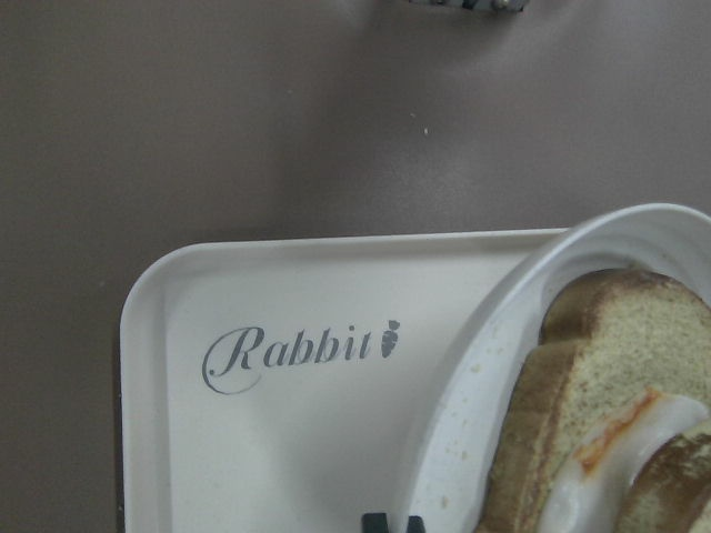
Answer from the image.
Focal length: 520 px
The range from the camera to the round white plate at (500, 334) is 177 mm.
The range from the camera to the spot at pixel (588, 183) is 268 mm.
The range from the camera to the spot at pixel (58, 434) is 205 mm.
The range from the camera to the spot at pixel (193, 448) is 213 mm.
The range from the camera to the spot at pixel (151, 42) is 234 mm.
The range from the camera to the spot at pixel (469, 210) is 253 mm.
